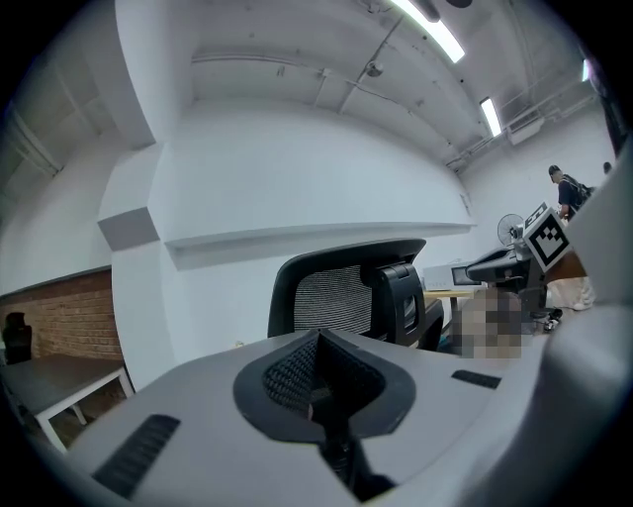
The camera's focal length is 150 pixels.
Looking at pixel x=286, y=189 and pixel x=394, y=138, the one further back is pixel x=394, y=138.
The camera depth at pixel x=209, y=234 is 77.8 centimeters.
The range from the camera to pixel x=203, y=354 is 70.7 centimeters.
The estimated depth of pixel x=258, y=229 from the camera is 89.6 centimeters.
The picture puts pixel x=400, y=166 at a depth of 169.3 centimeters.
